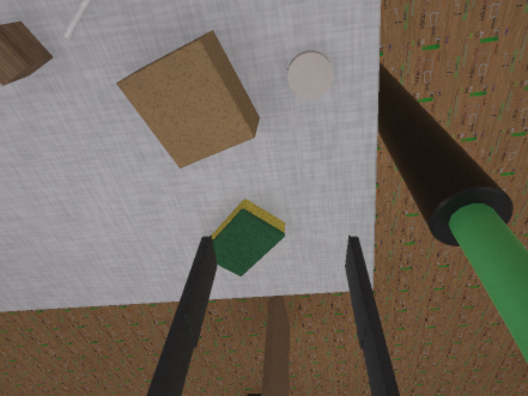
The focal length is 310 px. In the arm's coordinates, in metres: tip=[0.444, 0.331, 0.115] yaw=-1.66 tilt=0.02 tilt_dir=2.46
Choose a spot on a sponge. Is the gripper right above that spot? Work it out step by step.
Sponge: at (246, 237)
Spot straight below the gripper: (288, 94)
Error right in the image ≈ -0.052 m
Error up in the image ≈ -0.166 m
Image right, in the arm's axes = (cos(yaw), sin(yaw)) = (cos(-1.66), sin(-1.66)) = (-0.089, -0.996)
Image up, in the arm's axes = (-sin(yaw), cos(yaw)) = (0.996, -0.089)
Move = error right · image right + error up · image up = -0.052 · (-0.089, -0.996) + (-0.166) · (0.996, -0.089) = (-0.161, 0.067) m
New position = tip + move = (0.444, 0.331) + (-0.161, 0.067) = (0.283, 0.398) m
Length of the move = √((-0.161)² + 0.067²) = 0.174 m
Lined up (within 0.02 m)? 0.174 ≥ 0.02, so no
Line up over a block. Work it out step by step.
Block: at (11, 52)
Spot straight below the gripper: (288, 94)
Error right in the image ≈ -0.224 m
Error up in the image ≈ 0.049 m
Image right, in the arm's axes = (cos(yaw), sin(yaw)) = (cos(-1.66), sin(-1.66)) = (-0.089, -0.996)
Image up, in the arm's axes = (-sin(yaw), cos(yaw)) = (0.996, -0.089)
Move = error right · image right + error up · image up = -0.224 · (-0.089, -0.996) + 0.049 · (0.996, -0.089) = (0.069, 0.219) m
New position = tip + move = (0.444, 0.331) + (0.069, 0.219) = (0.513, 0.550) m
Length of the move = √(0.069² + 0.219²) = 0.230 m
Lined up before the move (within 0.02 m)? 0.230 ≥ 0.02, so no
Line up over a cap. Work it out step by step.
Cap: at (310, 74)
Spot straight below the gripper: (288, 94)
Error right in the image ≈ 0.020 m
Error up in the image ≈ 0.021 m
Image right, in the arm's axes = (cos(yaw), sin(yaw)) = (cos(-1.66), sin(-1.66)) = (-0.089, -0.996)
Image up, in the arm's axes = (-sin(yaw), cos(yaw)) = (0.996, -0.089)
Move = error right · image right + error up · image up = 0.020 · (-0.089, -0.996) + 0.021 · (0.996, -0.089) = (0.019, -0.022) m
New position = tip + move = (0.444, 0.331) + (0.019, -0.022) = (0.463, 0.309) m
Length of the move = √(0.019² + (-0.022)²) = 0.029 m
Lined up before the move (within 0.02 m)? 0.029 ≥ 0.02, so no
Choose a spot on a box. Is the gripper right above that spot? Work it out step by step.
Box: at (193, 101)
Spot straight below the gripper: (288, 94)
Error right in the image ≈ -0.078 m
Error up in the image ≈ 0.010 m, ignoring height (the point only appears below the landing spot because of the viewpoint)
Image right, in the arm's axes = (cos(yaw), sin(yaw)) = (cos(-1.66), sin(-1.66)) = (-0.089, -0.996)
Image up, in the arm's axes = (-sin(yaw), cos(yaw)) = (0.996, -0.089)
Move = error right · image right + error up · image up = -0.078 · (-0.089, -0.996) + 0.010 · (0.996, -0.089) = (0.017, 0.077) m
New position = tip + move = (0.444, 0.331) + (0.017, 0.077) = (0.461, 0.408) m
Length of the move = √(0.017² + 0.077²) = 0.079 m
Lined up (within 0.02 m)? 0.079 ≥ 0.02, so no
